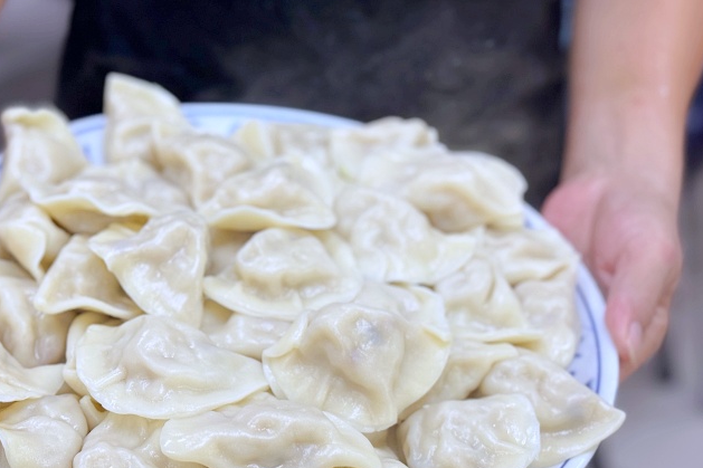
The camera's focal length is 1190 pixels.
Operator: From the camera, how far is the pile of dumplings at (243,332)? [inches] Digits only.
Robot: 22.8
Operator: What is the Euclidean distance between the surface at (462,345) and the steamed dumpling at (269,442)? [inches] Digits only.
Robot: 4.9
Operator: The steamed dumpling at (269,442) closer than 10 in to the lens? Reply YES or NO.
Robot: NO
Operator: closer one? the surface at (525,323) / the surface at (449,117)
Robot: surface at (525,323)
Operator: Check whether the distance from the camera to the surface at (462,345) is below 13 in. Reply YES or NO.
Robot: NO
